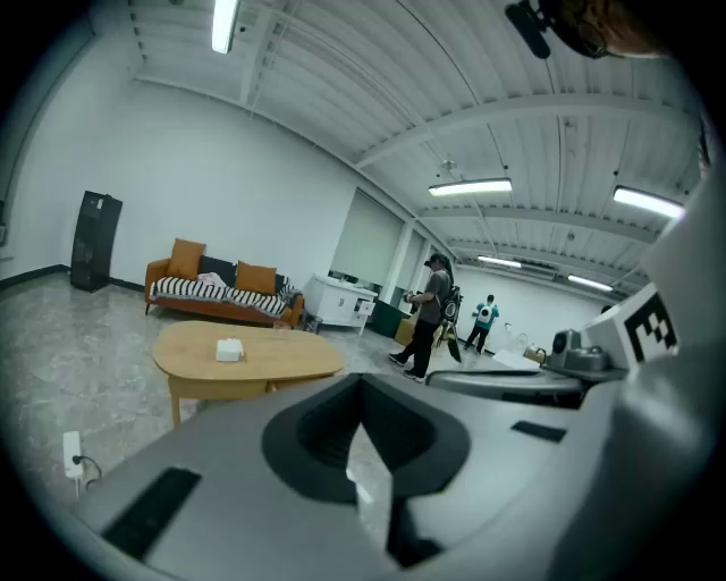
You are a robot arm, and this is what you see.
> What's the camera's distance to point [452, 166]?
About 155.6 centimetres
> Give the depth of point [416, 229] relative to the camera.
About 403.9 centimetres
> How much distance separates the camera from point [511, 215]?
About 218.0 centimetres
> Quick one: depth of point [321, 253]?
About 267.3 centimetres
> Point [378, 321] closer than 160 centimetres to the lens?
No
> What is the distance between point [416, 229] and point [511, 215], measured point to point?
About 217.8 centimetres
